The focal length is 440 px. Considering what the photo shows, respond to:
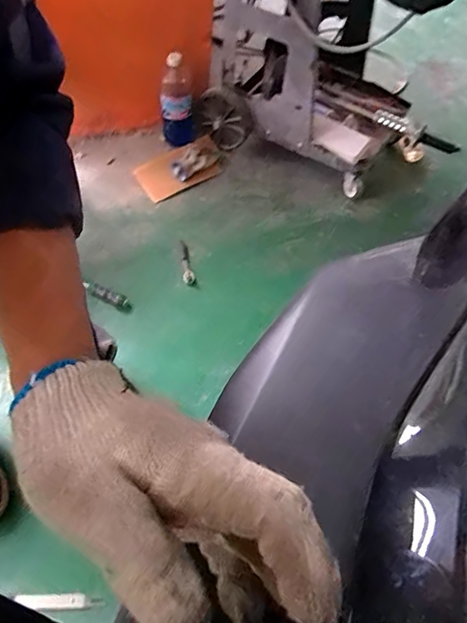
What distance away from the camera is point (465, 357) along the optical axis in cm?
15.6

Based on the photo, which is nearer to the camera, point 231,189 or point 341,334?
point 341,334

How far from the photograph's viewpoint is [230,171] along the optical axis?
4.774ft

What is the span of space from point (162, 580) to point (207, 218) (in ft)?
4.145

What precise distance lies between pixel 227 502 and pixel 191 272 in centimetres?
110.5

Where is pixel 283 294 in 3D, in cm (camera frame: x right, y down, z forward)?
(13.9, -4.6, 126.6)

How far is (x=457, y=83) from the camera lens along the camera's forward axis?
182.4cm

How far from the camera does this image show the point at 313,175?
149.6 centimetres

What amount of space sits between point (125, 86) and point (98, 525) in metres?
1.429

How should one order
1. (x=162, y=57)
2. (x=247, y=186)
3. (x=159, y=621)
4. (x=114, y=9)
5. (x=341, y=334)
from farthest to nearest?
(x=247, y=186)
(x=162, y=57)
(x=114, y=9)
(x=341, y=334)
(x=159, y=621)

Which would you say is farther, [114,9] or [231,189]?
[231,189]

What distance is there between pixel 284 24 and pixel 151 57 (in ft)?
1.259

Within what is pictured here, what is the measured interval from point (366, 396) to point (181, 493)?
0.194m

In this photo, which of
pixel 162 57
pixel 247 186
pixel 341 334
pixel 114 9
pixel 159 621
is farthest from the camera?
pixel 247 186

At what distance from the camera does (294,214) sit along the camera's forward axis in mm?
1412

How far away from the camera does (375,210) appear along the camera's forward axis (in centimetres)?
144.2

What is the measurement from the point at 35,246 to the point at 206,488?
16.3 centimetres

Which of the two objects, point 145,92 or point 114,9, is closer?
point 114,9

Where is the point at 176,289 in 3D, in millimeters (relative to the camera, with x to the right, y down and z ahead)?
(-162, -59, 1213)

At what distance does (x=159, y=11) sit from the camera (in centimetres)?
116.8

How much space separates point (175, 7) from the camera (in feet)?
3.815

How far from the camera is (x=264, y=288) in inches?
49.90

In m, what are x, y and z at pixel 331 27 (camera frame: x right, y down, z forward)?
(0.317, -0.926, 1.499)
